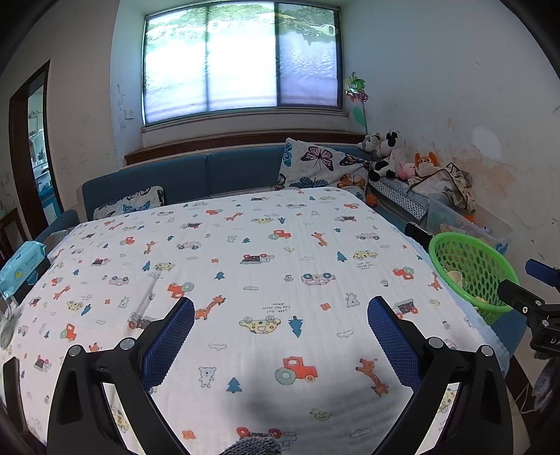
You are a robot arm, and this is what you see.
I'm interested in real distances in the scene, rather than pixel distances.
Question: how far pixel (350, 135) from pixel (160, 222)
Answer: approx. 64.6 inches

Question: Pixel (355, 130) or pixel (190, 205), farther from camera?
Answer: pixel (355, 130)

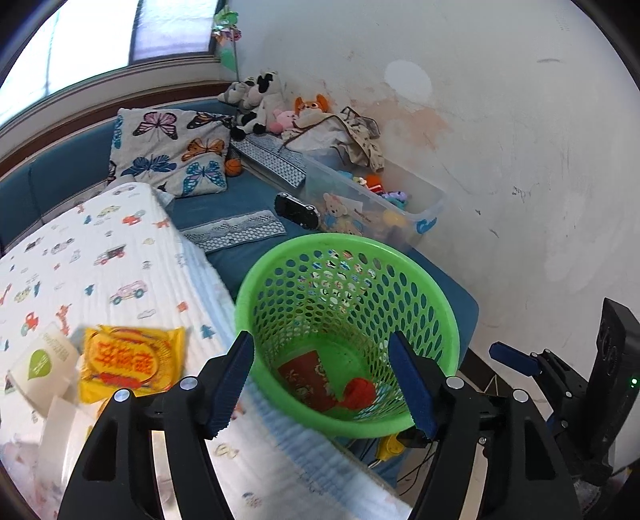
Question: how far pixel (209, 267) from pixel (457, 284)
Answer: approx. 32.3 inches

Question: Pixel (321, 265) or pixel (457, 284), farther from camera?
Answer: pixel (457, 284)

